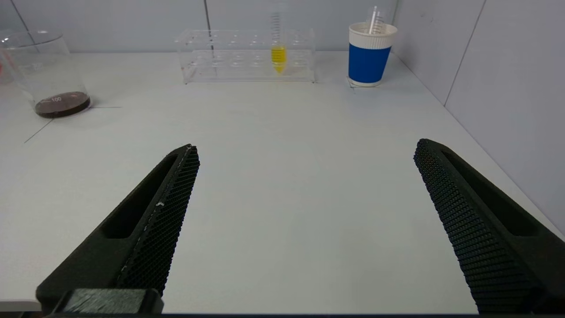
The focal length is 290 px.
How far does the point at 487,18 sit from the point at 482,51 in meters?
0.038

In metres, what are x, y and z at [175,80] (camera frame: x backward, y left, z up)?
(-0.527, 0.200, 0.151)

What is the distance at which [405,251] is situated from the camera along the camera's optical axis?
0.805ft

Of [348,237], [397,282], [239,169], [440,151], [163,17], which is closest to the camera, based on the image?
[440,151]

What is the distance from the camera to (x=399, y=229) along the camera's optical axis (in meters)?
0.264

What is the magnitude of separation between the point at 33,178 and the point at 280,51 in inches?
15.24

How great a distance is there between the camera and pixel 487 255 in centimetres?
8.1

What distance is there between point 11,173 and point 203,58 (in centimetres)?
32.1

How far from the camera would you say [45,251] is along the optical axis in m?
0.246

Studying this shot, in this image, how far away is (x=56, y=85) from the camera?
0.404 meters

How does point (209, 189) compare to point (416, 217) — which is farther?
point (209, 189)

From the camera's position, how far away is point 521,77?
30.4 centimetres

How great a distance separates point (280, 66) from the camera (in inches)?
20.19

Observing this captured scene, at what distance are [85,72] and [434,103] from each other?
64.6cm

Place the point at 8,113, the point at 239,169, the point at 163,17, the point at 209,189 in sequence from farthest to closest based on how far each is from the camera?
1. the point at 163,17
2. the point at 8,113
3. the point at 239,169
4. the point at 209,189

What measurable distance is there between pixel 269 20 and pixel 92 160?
0.457 metres

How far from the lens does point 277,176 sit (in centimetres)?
32.1

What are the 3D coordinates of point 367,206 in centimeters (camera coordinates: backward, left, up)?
(-28.7, -8.3, -4.4)

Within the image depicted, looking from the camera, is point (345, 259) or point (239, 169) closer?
point (345, 259)

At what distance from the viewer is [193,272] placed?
23.1 cm

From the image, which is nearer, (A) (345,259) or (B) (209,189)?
(A) (345,259)

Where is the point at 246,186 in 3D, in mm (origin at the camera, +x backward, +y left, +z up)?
(-308, 41, -25)

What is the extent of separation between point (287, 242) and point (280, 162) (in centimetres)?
11.3
